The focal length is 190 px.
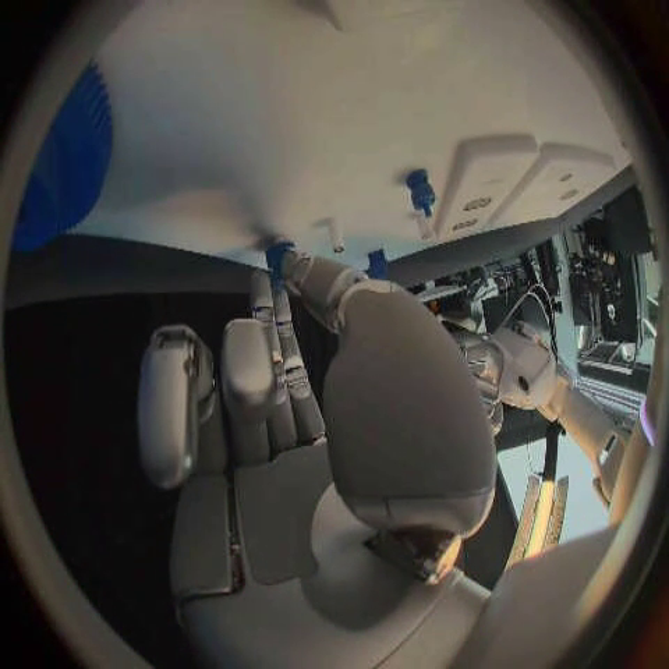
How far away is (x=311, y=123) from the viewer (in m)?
0.051

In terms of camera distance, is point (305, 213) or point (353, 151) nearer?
point (353, 151)

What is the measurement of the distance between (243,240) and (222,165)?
5.9 cm

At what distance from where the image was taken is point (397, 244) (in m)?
0.191

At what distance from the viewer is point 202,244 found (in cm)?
9.7

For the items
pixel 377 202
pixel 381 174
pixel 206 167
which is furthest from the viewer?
pixel 377 202

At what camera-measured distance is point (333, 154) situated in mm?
67

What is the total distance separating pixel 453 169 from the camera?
0.079m

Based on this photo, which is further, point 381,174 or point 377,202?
point 377,202

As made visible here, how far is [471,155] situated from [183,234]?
158 mm

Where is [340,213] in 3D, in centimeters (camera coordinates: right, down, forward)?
(0.8, -6.4, 11.5)

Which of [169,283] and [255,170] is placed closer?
[255,170]

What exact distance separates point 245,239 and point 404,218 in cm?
12.3

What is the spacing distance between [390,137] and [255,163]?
5.8 centimetres

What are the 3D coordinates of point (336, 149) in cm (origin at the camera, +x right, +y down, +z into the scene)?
(0.3, -6.2, 6.5)

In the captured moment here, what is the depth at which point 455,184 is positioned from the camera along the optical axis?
0.088m

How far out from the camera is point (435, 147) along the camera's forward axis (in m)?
0.067

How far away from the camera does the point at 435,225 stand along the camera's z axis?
15.2 centimetres

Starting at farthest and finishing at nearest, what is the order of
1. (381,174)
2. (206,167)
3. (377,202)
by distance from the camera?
(377,202), (381,174), (206,167)

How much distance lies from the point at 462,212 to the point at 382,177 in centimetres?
8.6

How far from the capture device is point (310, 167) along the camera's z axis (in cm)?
7.2

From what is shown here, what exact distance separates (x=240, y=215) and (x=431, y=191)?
0.107m

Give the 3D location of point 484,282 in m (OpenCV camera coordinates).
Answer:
(1.082, -0.290, 1.030)
